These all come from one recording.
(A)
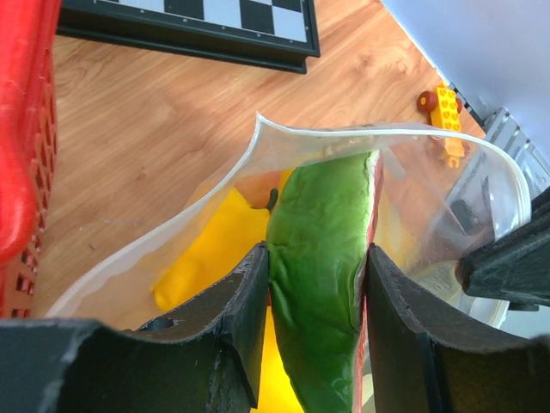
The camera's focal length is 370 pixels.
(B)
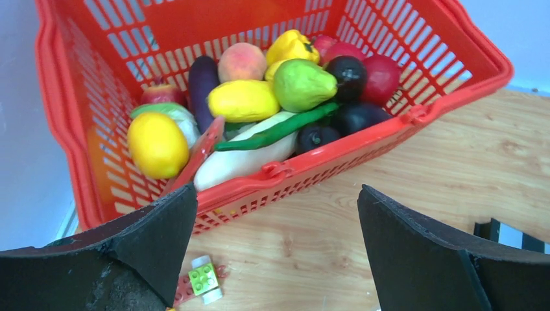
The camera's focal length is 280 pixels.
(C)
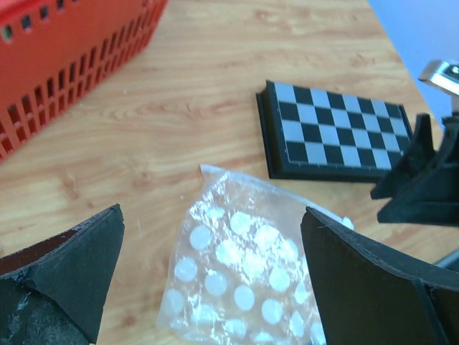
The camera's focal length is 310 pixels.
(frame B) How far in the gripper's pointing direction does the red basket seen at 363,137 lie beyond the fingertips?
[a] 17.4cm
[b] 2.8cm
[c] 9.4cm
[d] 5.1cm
c
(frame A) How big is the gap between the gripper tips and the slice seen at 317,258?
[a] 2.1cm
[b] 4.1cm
a
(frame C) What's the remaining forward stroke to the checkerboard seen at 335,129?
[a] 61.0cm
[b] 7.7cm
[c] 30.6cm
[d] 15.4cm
c
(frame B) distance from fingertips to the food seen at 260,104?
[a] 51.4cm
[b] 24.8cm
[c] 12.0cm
b
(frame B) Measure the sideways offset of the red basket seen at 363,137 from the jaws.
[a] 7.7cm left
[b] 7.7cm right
b
